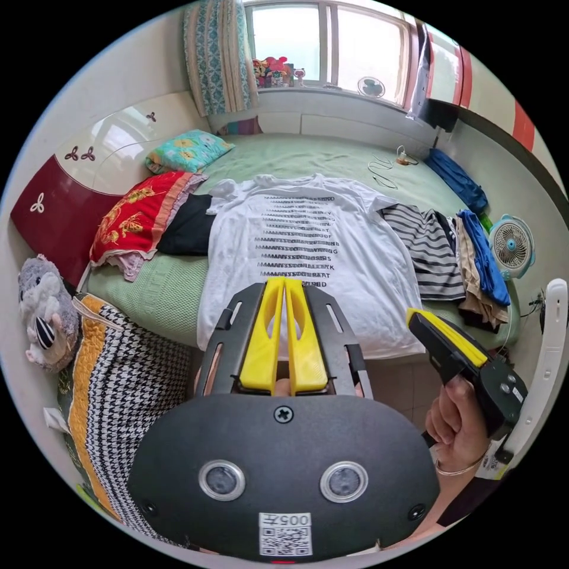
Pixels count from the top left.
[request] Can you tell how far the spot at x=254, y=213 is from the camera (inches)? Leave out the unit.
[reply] 20.5
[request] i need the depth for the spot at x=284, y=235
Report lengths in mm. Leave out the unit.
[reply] 479
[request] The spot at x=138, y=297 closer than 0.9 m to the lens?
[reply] Yes
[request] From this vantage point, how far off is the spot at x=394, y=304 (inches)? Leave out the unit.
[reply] 14.5
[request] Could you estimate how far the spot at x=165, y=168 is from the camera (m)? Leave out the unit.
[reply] 0.636
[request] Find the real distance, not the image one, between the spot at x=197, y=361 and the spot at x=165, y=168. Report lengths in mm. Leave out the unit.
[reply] 1089
